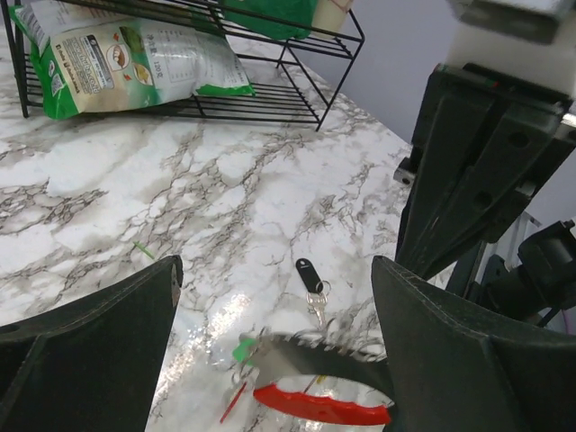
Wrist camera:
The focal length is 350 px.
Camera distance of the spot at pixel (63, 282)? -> 12.2 inches
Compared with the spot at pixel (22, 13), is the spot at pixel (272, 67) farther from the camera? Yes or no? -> Yes
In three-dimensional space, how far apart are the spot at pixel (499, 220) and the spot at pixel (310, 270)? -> 9.7 inches
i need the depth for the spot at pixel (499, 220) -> 8.0 inches
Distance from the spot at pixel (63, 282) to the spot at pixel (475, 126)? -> 13.3 inches
